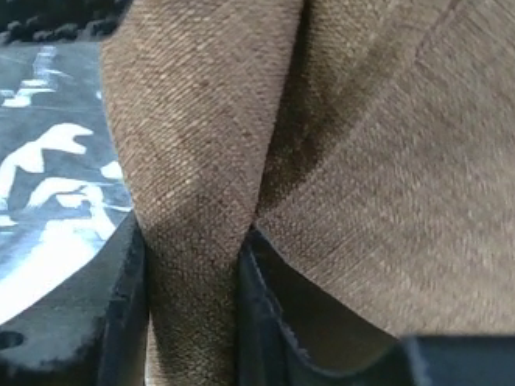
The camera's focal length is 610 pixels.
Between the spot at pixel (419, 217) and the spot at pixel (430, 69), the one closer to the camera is the spot at pixel (430, 69).
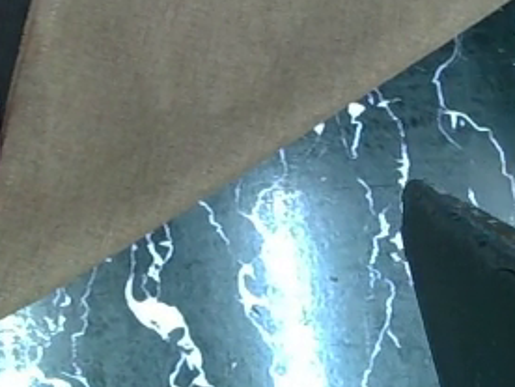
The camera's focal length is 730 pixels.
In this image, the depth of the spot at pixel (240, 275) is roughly 0.366 meters.
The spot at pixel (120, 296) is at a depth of 0.357 meters.
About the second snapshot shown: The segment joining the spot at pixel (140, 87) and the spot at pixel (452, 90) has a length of 0.161 meters.
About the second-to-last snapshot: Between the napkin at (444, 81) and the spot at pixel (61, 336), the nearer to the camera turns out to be the spot at pixel (61, 336).
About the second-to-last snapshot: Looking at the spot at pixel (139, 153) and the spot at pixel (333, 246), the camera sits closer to the spot at pixel (139, 153).
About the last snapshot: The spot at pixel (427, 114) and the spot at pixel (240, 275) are 0.127 meters apart.
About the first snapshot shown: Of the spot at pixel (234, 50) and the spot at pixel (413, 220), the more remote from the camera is the spot at pixel (413, 220).
